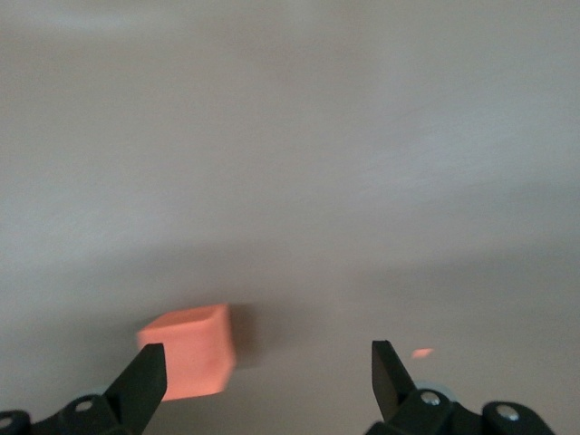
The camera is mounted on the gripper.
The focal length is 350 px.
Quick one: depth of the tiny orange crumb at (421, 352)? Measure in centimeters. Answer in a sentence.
The camera sees the tiny orange crumb at (421, 352) at a depth of 34.1 centimeters.
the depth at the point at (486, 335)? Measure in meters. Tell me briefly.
The depth of the point at (486, 335) is 0.338 meters.
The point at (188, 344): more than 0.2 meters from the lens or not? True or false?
True.
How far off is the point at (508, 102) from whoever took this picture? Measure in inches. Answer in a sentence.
Measured from the camera, the point at (508, 102) is 13.0 inches away.
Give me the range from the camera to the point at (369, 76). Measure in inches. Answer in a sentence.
The z-distance from the camera to the point at (369, 76) is 13.2 inches.
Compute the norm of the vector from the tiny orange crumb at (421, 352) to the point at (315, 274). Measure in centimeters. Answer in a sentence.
The Euclidean distance from the tiny orange crumb at (421, 352) to the point at (315, 274) measures 12.9 centimeters.
